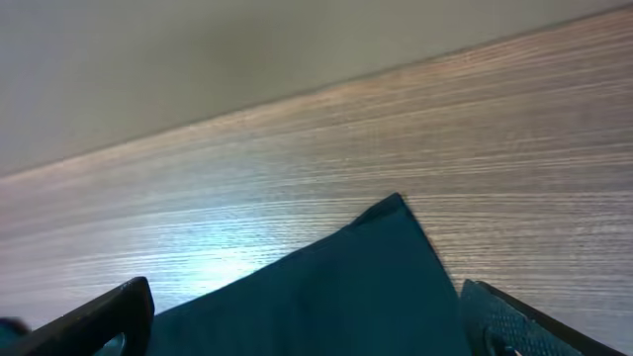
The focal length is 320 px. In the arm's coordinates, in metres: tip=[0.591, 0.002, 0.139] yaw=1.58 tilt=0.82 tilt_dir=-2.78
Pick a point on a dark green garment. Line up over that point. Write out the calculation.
Dark green garment: pixel (354, 297)
Spot straight below the gripper: (386, 289)
Offset right in the image ~ -0.023 m
Offset up in the image ~ -0.006 m
Image right, in the arm's axes = (cos(yaw), sin(yaw)) = (cos(1.58), sin(1.58)) = (-0.009, 1.000)
Image up, in the arm's axes = (-sin(yaw), cos(yaw)) = (-1.000, -0.009)
Move = offset right * image right + offset up * image up = -0.023 * (-0.009, 1.000) + (-0.006) * (-1.000, -0.009) = (0.006, -0.023) m
New position = tip + move = (0.591, 0.002) + (0.006, -0.023) = (0.597, -0.021) m
Distance to move = sqrt(0.006**2 + (-0.023)**2) = 0.024 m
Already lined up (within 0.02 m)? 0.024 >= 0.02, so no
